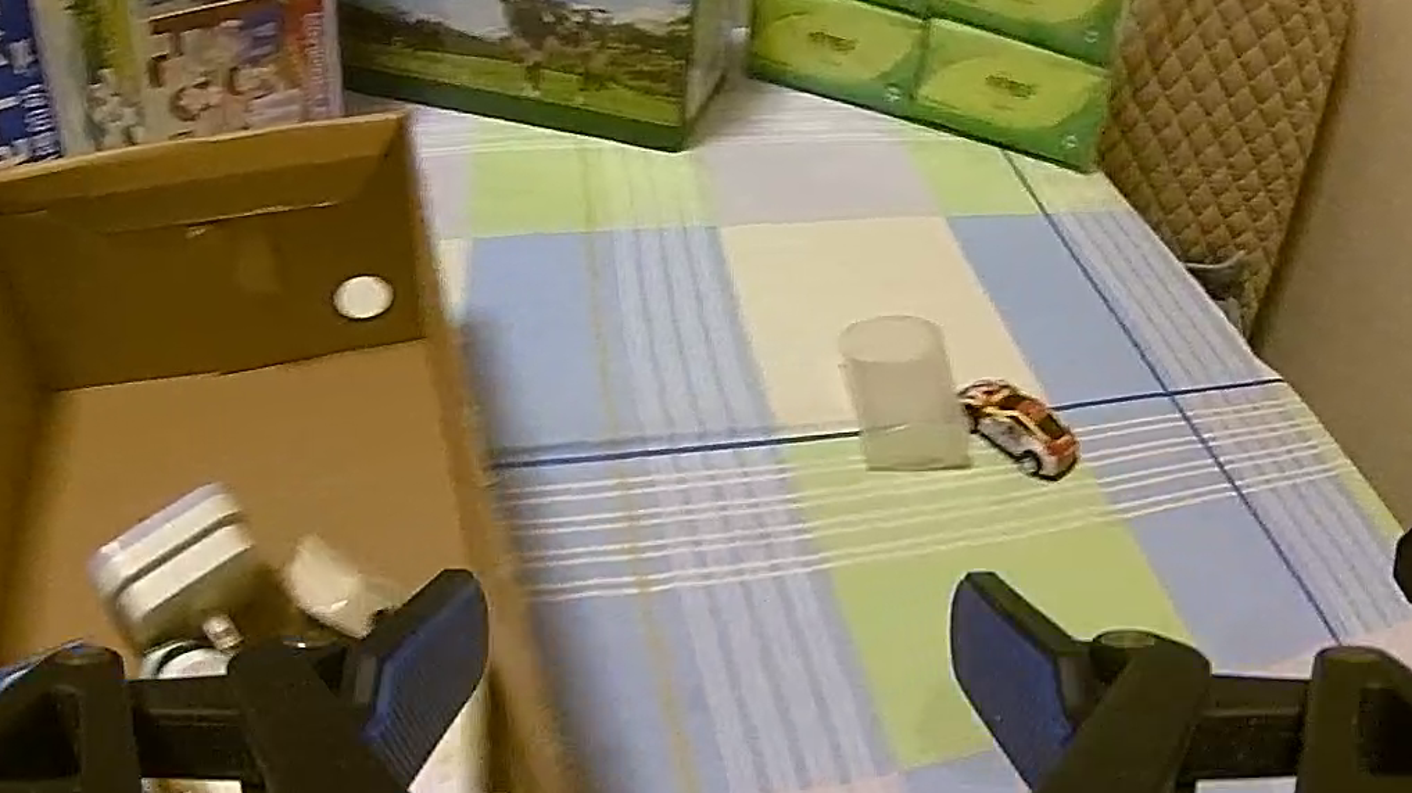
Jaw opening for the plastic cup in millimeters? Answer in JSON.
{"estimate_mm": 51}

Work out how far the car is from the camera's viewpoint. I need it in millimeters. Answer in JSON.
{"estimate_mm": 481}

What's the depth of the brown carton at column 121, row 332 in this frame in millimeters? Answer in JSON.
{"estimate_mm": 437}

